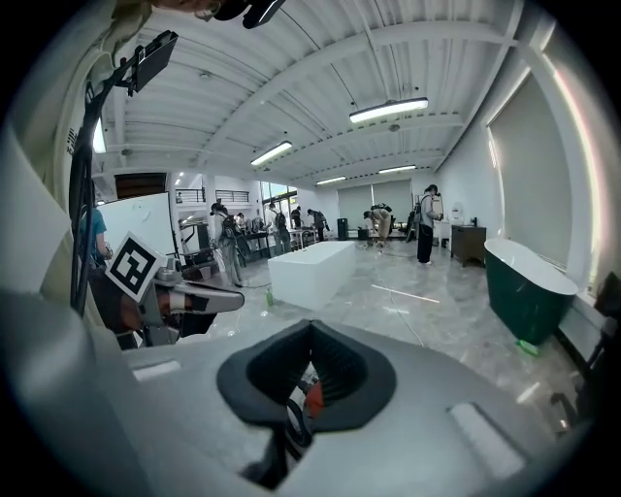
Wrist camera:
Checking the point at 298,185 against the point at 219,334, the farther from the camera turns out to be the point at 298,185.
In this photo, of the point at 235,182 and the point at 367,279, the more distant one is the point at 235,182.
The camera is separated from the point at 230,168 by 3.51 meters.
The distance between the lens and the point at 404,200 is 4.69 meters.
